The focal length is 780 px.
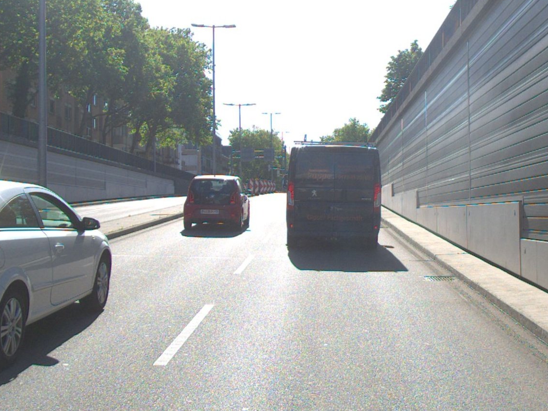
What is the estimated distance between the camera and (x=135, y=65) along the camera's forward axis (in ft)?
237

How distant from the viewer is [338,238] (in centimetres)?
1581

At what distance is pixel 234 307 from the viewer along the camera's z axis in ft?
30.7

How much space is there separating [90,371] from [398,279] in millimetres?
6500

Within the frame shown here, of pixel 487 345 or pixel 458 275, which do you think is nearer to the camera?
pixel 487 345

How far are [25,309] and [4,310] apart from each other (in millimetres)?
381

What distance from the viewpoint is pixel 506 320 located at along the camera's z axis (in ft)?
27.8

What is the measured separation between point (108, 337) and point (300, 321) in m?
2.03

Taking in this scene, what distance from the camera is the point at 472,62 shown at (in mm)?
14369

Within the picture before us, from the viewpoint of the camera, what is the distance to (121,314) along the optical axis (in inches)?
344

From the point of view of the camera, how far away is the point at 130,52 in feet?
239

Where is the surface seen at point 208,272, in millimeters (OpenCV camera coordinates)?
(-1042, 1023, 12663)

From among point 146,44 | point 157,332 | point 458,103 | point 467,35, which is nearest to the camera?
point 157,332

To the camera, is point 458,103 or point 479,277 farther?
point 458,103

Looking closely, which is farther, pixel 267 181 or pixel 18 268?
pixel 267 181

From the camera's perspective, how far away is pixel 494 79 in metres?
12.6

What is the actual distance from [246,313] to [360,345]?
210 centimetres

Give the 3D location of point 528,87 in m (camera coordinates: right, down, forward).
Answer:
(3.50, -1.55, 10.42)

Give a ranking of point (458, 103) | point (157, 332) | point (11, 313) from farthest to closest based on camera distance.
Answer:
point (458, 103) > point (157, 332) > point (11, 313)

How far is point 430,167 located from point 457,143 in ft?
13.3

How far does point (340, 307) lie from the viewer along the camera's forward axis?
30.8ft

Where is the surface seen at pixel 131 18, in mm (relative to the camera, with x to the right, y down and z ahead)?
(-12714, -15977, 70310)

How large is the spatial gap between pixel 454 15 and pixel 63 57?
4125cm
